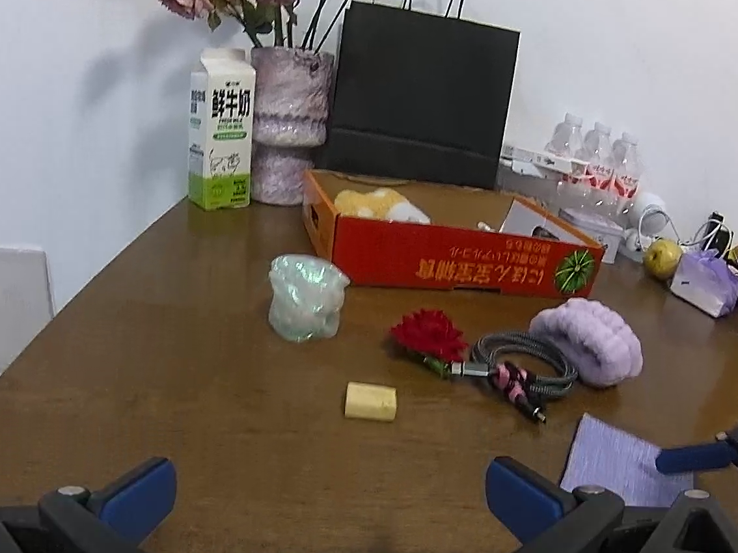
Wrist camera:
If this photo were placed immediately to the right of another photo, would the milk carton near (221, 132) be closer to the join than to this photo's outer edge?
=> Yes
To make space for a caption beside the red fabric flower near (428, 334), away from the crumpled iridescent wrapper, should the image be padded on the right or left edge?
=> Right
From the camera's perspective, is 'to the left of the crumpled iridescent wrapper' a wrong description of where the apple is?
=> Yes
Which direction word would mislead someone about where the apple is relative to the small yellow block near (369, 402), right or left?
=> Left
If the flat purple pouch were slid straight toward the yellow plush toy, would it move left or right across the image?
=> Left
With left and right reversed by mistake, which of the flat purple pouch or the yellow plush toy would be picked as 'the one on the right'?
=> The yellow plush toy
